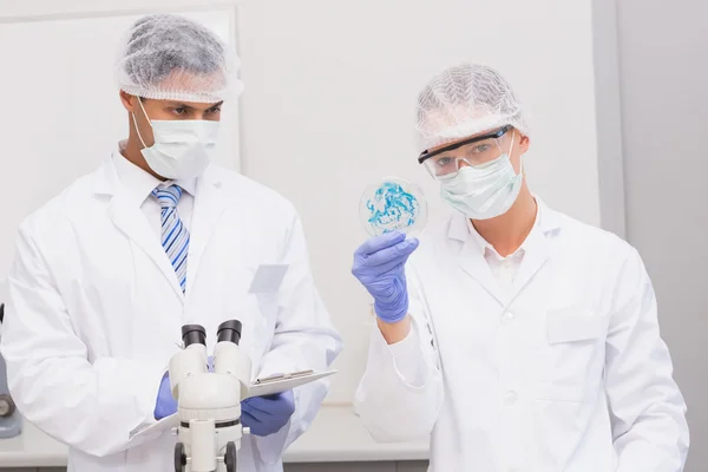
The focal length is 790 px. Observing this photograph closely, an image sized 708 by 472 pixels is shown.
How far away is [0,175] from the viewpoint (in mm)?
2684

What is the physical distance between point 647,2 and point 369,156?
3.49 ft

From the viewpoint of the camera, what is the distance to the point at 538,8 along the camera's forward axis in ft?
8.60

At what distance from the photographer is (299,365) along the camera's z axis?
1.72 metres

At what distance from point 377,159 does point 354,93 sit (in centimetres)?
23

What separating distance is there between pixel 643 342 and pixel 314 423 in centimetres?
123

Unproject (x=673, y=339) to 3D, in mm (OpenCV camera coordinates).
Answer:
(1070, 346, 2660)

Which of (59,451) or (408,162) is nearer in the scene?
(59,451)

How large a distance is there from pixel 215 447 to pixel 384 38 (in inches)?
71.0

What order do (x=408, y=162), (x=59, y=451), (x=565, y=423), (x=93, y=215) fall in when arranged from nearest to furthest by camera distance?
(x=565, y=423)
(x=93, y=215)
(x=59, y=451)
(x=408, y=162)

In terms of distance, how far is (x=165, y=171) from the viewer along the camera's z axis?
178 cm

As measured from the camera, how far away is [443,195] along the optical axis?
1.58 meters

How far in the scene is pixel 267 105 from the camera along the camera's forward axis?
2.67 m

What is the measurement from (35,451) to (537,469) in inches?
57.0

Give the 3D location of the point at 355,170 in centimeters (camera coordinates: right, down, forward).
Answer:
(1, -22, 267)

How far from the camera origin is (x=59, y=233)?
173 centimetres

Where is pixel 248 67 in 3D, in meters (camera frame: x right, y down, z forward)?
(-0.36, -0.57, 2.67)

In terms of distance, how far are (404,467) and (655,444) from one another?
854 mm

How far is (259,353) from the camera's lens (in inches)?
68.6

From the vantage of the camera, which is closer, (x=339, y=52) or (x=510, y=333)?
(x=510, y=333)

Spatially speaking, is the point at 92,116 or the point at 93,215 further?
the point at 92,116

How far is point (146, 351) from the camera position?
1672mm

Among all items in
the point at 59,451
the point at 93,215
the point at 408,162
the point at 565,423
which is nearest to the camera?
the point at 565,423
